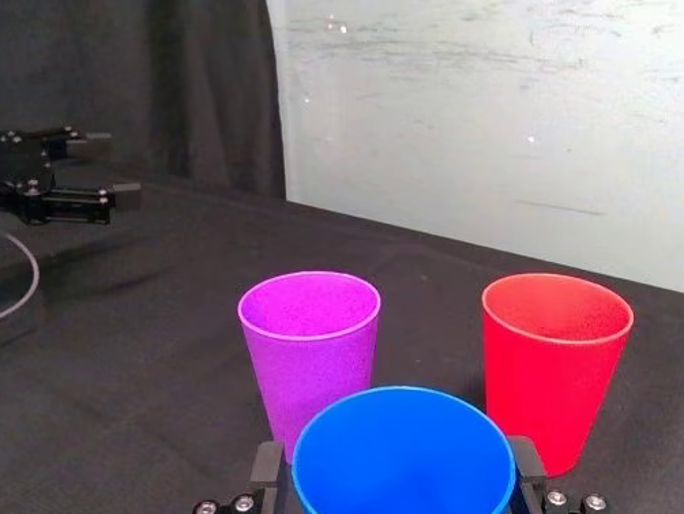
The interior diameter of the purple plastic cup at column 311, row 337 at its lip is 6.0 cm.
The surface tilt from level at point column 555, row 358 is 82 degrees.
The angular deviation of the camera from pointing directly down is 67 degrees.
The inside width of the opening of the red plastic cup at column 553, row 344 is 6.2 cm.
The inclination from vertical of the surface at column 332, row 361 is 6 degrees.
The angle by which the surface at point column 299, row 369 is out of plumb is 6 degrees.
